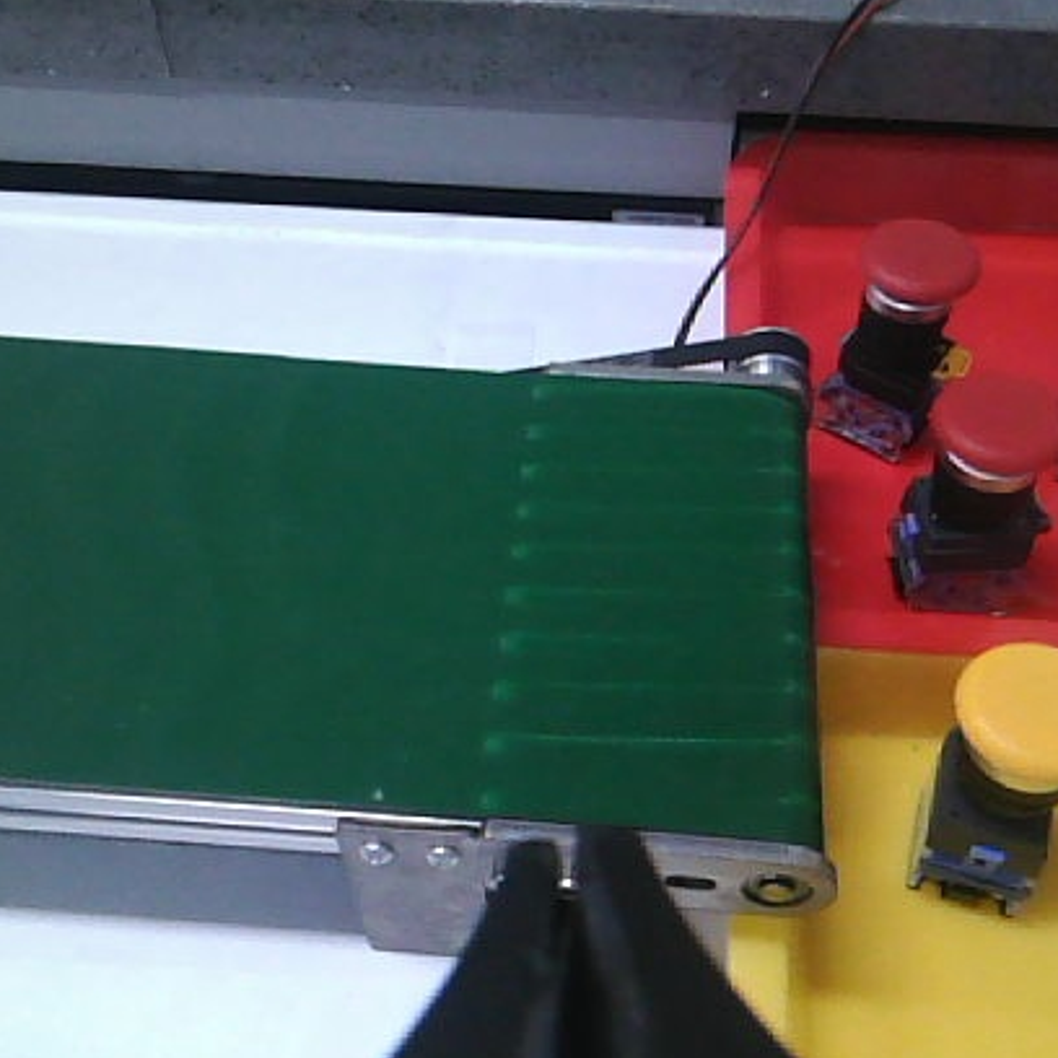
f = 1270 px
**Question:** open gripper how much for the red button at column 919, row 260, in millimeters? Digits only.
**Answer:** 36

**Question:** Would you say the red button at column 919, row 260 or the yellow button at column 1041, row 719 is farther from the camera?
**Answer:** red button

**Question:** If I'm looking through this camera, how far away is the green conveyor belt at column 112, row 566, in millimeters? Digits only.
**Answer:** 336

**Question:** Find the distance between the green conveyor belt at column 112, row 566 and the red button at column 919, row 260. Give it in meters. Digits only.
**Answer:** 0.258

